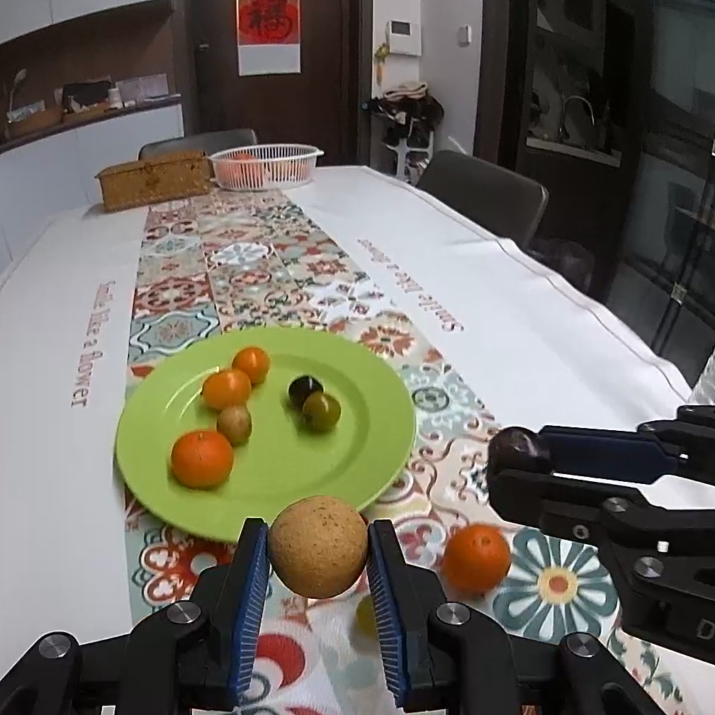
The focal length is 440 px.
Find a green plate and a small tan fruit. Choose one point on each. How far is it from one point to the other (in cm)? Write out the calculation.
Green plate: pixel (285, 463), depth ≈ 29.9 cm
Small tan fruit: pixel (316, 542), depth ≈ 10.4 cm
Gap in the image plane ≈ 2.2 cm
Depth gap = 29.9 - 10.4 = 19.5 cm
Total distance = √(gap in the image plane² + depth gap²) = √(2.2² + 19.5²) = 19.6 cm
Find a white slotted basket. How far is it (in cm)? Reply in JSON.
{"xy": [253, 168], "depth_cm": 84.3}
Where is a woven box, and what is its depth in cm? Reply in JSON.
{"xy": [178, 174], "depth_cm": 82.5}
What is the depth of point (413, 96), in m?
1.657
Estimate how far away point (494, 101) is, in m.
1.402
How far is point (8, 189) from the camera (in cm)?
133.1
